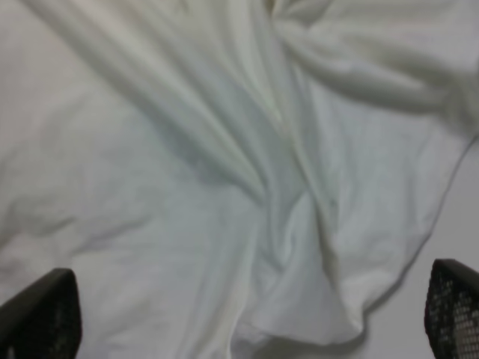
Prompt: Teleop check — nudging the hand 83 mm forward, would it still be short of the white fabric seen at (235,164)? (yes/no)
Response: yes

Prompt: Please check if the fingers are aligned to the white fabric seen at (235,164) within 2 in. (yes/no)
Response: yes

